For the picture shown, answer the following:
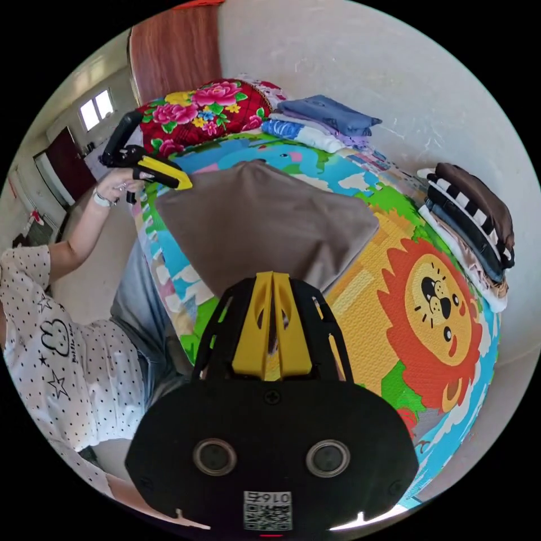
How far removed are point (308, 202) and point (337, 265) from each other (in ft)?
0.481

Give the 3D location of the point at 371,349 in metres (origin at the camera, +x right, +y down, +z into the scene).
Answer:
(0.137, 0.103, 0.180)

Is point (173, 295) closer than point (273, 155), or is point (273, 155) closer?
point (173, 295)

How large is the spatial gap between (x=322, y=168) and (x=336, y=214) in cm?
24.5

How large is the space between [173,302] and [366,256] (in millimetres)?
334

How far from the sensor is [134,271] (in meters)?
0.388

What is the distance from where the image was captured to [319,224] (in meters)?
0.267

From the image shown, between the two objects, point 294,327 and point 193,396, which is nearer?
point 193,396

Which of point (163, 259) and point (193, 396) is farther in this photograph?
point (163, 259)

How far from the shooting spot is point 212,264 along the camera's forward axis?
0.244 metres

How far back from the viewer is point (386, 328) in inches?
7.57

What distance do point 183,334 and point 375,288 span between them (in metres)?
0.302

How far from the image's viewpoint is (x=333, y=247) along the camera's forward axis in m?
0.245

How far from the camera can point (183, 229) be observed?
280mm

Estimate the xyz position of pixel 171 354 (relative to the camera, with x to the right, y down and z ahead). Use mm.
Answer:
(-384, 300, 487)

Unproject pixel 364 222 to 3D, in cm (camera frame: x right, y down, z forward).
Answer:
(17.8, -10.2, 26.9)

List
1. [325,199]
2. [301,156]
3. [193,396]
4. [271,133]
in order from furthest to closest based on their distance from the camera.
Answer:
[271,133]
[301,156]
[325,199]
[193,396]

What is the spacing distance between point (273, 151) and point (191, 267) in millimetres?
490

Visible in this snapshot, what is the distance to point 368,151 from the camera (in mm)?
531

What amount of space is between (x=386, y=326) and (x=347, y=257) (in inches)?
4.86

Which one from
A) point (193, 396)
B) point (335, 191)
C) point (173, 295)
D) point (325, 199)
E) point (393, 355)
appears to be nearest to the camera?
point (193, 396)

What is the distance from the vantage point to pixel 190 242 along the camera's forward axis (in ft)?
0.874

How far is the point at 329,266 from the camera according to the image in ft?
0.750
